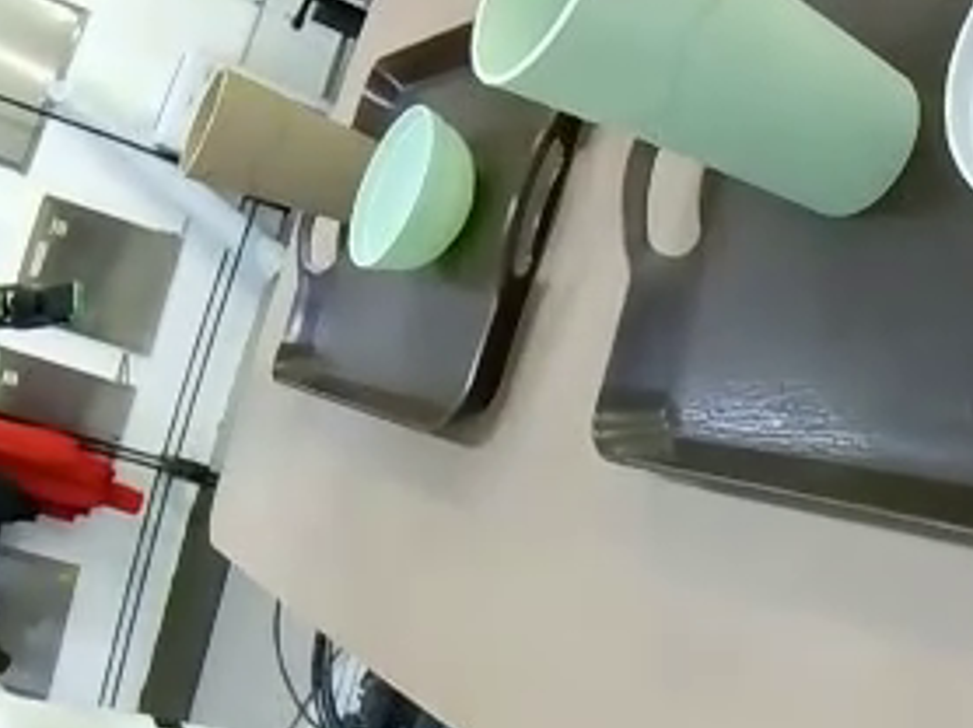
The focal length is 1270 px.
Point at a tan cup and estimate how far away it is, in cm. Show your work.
Position in the image: (264, 145)
Opposite edges: (261, 197), (293, 104)
Size in pixels = sqrt((293 - 261)^2 + (197 - 104)^2) = 98 px
Real size ≈ 7.1 cm
Distance = focal length * real size / size in pixels = 1270 * 7.1 / 98 = 92.0 cm
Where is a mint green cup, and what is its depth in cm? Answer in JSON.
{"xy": [621, 15], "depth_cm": 39.9}
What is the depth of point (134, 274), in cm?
395.1
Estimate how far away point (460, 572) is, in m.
0.711
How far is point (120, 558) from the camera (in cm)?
415.0
